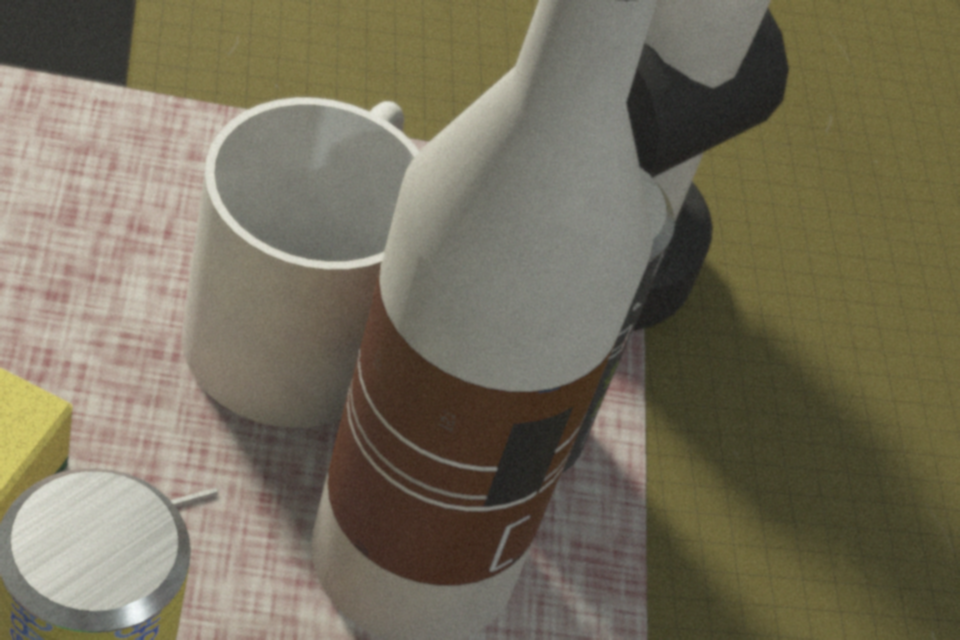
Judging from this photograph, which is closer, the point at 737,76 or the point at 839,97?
the point at 737,76

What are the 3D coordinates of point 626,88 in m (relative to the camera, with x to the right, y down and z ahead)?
(0.039, -0.062, 0.538)

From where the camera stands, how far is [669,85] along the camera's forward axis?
0.720m

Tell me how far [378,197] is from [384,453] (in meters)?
0.150

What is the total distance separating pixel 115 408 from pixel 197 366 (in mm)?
34

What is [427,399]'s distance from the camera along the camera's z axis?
605 mm

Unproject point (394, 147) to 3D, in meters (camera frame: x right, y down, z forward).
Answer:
(-0.031, -0.063, 0.734)

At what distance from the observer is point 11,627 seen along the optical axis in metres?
0.552

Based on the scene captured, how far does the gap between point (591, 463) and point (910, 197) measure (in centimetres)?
23.1

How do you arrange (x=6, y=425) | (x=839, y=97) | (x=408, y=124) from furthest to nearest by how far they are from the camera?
1. (x=839, y=97)
2. (x=408, y=124)
3. (x=6, y=425)

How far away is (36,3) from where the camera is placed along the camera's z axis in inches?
78.45

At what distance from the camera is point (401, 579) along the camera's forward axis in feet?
2.216

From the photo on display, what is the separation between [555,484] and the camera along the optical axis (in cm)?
66.5

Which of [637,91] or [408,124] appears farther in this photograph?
[408,124]

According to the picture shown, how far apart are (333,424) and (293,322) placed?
0.066 meters

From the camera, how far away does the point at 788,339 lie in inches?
32.92

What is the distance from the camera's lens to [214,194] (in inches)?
27.34

